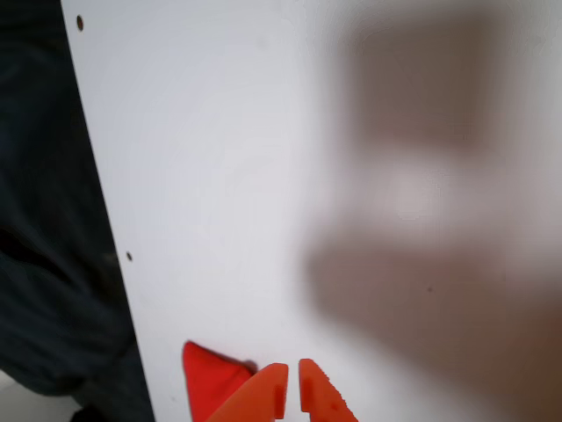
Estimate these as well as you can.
Report the point-to-point distance between the point at column 123, row 135 and the red bag @ column 212, row 374. Report lengths in cm. ~17.4 cm
Compute the depth of the red bag @ column 212, row 374 in camera coordinates. Report lengths in cm. ~22.2 cm
depth of the point at column 18, row 21
Report lengths in cm. ~26.1 cm
The point at column 502, row 177 or the point at column 111, row 165: which one is nearer the camera? the point at column 502, row 177
Quick one: depth of the point at column 123, row 135, in cm? ~18.9 cm
